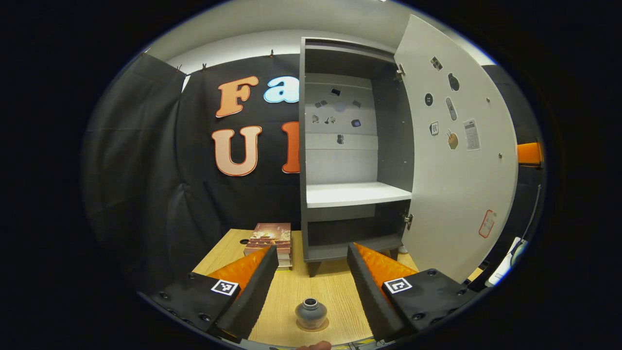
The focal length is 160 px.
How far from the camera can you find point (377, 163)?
2.345ft

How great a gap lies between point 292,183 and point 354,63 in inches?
29.92

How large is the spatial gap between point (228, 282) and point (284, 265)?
1.729 ft

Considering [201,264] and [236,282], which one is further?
[201,264]

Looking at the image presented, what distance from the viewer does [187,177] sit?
0.743m

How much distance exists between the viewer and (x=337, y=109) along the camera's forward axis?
671 mm

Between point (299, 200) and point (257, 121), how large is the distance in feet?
1.859

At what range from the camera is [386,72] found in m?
0.486

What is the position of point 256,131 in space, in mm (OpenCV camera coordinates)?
(-322, -296, 804)

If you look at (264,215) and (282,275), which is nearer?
(282,275)

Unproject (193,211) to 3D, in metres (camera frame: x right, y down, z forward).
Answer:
(-0.777, 0.249, 0.766)

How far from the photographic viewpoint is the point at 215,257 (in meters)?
0.521

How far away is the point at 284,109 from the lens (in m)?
0.816

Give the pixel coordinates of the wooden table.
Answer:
(286, 296)

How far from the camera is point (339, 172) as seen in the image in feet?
2.299

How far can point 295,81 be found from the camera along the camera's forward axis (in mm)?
813

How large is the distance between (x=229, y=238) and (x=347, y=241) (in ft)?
2.104

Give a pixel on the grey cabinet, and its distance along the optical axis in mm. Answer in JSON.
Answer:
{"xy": [352, 194], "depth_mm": 478}

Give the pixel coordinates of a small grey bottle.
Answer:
(311, 313)

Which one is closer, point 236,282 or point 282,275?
point 236,282
